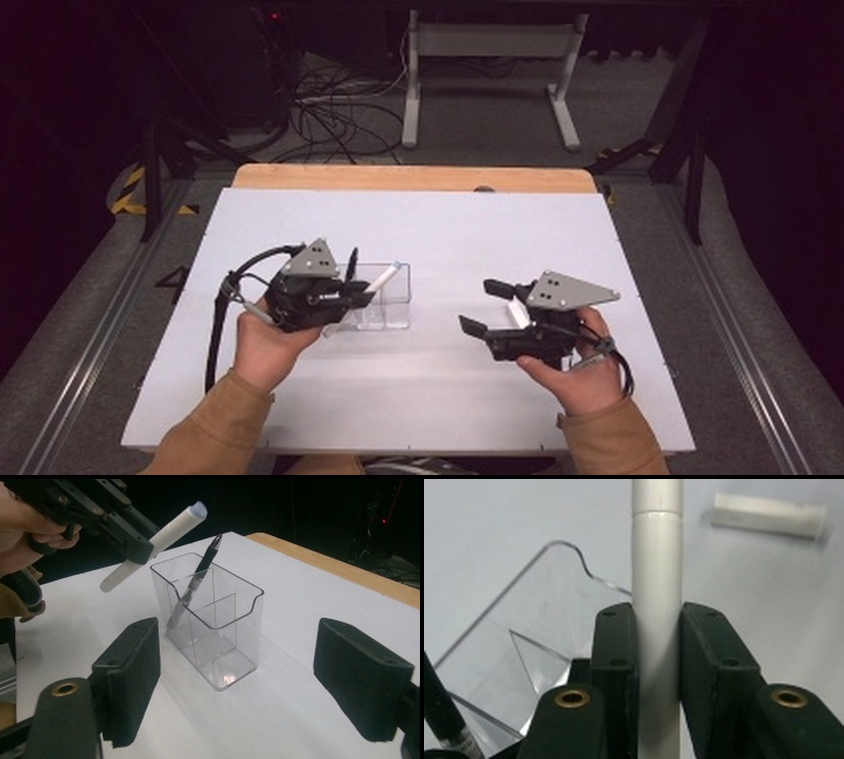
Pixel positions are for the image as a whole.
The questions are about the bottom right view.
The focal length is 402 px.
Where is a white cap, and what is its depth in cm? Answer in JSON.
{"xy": [771, 516], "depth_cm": 31.9}
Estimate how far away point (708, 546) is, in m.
0.326
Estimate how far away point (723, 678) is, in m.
0.073
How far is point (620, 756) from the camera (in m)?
0.078
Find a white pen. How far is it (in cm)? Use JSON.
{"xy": [656, 553], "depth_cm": 8.8}
